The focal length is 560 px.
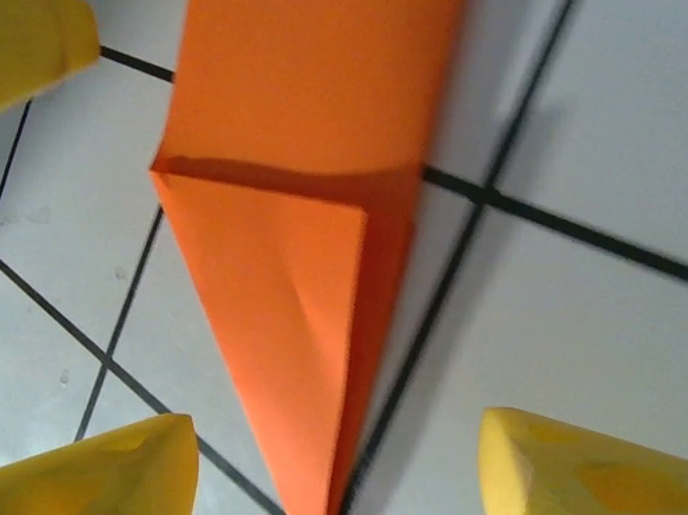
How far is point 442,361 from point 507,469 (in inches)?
2.08

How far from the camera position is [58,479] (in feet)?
0.233

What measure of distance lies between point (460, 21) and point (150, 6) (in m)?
0.119

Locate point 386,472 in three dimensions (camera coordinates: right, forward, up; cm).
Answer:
(1.0, 13.8, -5.3)

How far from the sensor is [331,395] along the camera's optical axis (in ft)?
0.463

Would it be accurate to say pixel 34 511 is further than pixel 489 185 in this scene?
No

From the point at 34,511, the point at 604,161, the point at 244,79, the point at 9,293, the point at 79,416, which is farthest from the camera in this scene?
the point at 9,293

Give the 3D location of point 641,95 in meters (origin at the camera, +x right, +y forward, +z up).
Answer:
(0.061, 0.115, 0.034)

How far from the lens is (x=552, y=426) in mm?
84

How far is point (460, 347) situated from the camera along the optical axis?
13.1cm

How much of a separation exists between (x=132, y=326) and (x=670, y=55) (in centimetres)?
17.0

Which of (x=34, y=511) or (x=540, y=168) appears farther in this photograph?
(x=540, y=168)

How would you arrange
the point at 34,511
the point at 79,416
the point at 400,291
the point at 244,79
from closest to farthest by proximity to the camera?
1. the point at 34,511
2. the point at 400,291
3. the point at 244,79
4. the point at 79,416

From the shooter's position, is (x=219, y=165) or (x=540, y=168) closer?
(x=540, y=168)

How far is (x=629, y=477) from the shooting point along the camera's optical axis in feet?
0.238

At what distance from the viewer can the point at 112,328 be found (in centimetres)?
19.2

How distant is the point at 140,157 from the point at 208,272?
5.5 centimetres

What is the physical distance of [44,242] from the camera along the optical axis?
0.709ft

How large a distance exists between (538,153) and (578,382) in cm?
5.0

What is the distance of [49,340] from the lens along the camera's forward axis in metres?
0.210

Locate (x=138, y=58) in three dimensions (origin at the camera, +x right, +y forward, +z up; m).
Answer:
(-0.075, 0.195, 0.073)

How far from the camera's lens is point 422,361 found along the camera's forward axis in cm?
13.5

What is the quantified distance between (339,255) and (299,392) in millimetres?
39
